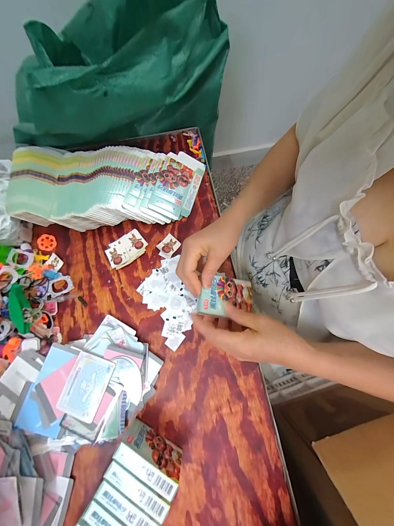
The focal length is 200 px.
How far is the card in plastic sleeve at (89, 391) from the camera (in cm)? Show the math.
Endpoints: (98, 356), (73, 417)
Actual size ≈ 10.5 cm
Apparent size = sqrt((98 - 73)^2 + (417 - 356)^2) = 66 px
Distance = focal length * actual size / apparent size = 200 * 10.5 / 66 = 31.8 cm
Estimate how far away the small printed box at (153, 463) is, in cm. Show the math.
Endpoints: (123, 435), (179, 478)
Actual size ≈ 10.3 cm
Apparent size = sqrt((179 - 123)^2 + (478 - 435)^2) = 71 px
Distance = focal length * actual size / apparent size = 200 * 10.3 / 71 = 29.0 cm
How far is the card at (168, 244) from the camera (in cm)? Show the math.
Endpoints: (175, 238), (159, 255)
Actual size ≈ 4.7 cm
Apparent size = sqrt((175 - 159)^2 + (255 - 238)^2) = 23 px
Distance = focal length * actual size / apparent size = 200 * 4.7 / 23 = 40.9 cm
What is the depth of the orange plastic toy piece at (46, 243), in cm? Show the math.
Endpoints: (36, 242), (57, 242)
Actual size ≈ 4.0 cm
Apparent size = 57 - 36 = 21 px
Distance = focal length * actual size / apparent size = 200 * 4.0 / 21 = 38.1 cm
